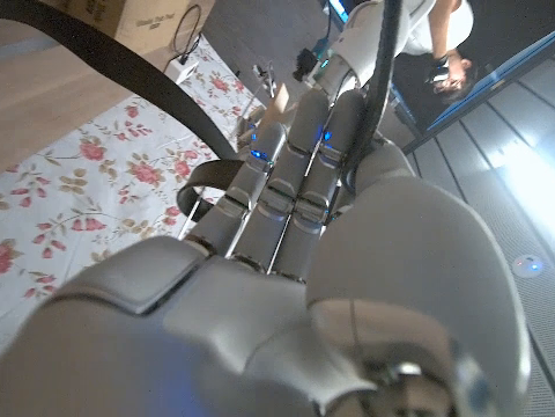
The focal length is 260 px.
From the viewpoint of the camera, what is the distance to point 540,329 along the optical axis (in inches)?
34.82

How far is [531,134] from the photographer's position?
4.538 feet

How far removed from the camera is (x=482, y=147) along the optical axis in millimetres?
1599

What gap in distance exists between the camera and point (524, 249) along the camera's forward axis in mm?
1076

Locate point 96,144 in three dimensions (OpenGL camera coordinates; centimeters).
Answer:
(-44.4, 14.5, -68.0)

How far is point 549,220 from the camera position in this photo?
3.495 ft

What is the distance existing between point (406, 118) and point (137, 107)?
1.974 m

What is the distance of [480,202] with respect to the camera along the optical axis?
4.524ft

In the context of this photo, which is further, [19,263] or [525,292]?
[525,292]

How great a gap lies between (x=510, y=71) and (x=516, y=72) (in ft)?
0.118

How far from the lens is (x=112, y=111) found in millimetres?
752

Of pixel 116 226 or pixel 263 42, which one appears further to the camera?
pixel 263 42

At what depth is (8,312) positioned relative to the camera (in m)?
0.460

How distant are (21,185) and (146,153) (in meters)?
0.269

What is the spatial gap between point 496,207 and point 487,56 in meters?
1.118

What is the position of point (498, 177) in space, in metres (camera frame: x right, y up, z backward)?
(1.270, 0.162, -1.381)

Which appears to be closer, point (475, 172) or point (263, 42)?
point (475, 172)
